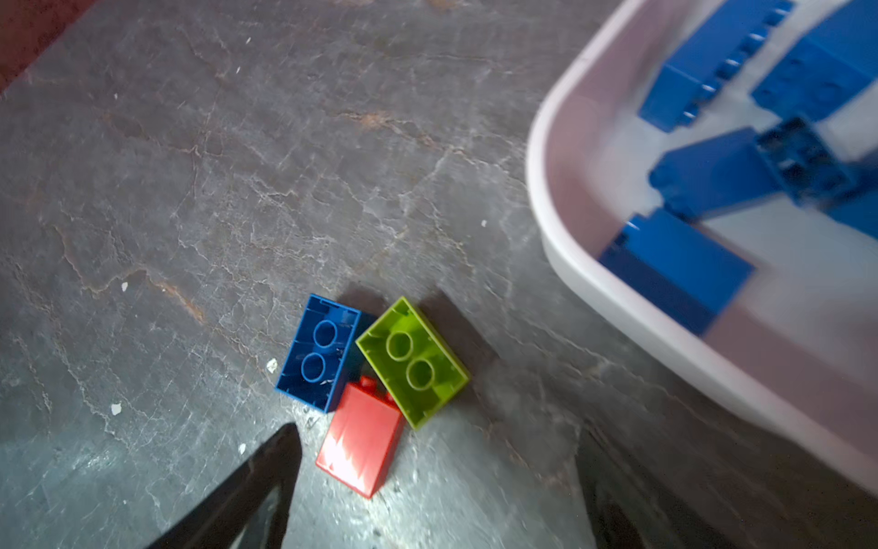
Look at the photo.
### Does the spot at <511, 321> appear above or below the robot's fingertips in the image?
above

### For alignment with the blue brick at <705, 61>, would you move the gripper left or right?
right

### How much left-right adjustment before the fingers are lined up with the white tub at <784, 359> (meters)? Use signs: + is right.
+0.147

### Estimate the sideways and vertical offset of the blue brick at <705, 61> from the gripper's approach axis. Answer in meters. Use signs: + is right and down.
[+0.121, -0.102]

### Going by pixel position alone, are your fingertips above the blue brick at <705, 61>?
no

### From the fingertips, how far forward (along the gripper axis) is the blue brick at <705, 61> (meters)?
0.095

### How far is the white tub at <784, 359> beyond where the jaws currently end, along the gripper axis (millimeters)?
35

